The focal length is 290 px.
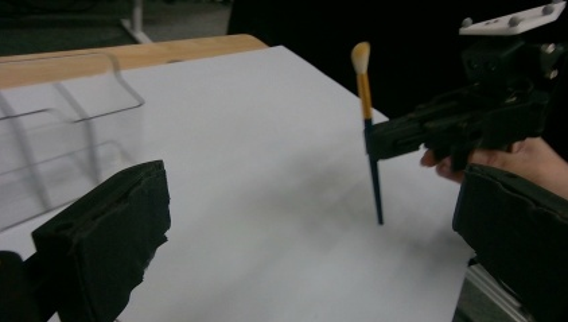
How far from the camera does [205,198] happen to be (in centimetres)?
30.3

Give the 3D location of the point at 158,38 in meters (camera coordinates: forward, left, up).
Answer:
(1.740, 0.752, 0.733)

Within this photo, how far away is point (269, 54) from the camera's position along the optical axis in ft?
1.970

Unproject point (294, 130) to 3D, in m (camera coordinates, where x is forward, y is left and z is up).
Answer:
(0.440, -0.015, 0.046)

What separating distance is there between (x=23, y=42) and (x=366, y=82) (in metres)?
1.741

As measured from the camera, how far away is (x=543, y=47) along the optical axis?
0.207 meters

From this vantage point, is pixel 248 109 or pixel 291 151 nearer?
pixel 291 151

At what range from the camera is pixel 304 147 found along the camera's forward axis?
0.419 metres

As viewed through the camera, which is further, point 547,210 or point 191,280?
point 191,280

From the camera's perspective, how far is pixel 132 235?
0.231 feet

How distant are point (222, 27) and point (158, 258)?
7.238 feet

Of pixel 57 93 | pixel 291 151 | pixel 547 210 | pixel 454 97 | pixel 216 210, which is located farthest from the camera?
pixel 291 151

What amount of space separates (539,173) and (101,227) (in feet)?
1.048

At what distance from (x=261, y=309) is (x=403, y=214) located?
0.232 m

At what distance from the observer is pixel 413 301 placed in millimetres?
298

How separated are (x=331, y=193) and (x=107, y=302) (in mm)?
324

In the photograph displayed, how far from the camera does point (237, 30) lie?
151.7cm

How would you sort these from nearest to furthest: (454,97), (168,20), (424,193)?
(454,97), (424,193), (168,20)

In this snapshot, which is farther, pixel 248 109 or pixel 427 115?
pixel 248 109

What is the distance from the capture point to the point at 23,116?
7.16 inches

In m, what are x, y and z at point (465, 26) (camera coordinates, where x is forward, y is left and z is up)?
(0.239, -0.149, 0.111)

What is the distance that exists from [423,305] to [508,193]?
0.280 metres

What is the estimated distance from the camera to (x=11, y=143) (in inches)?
7.36
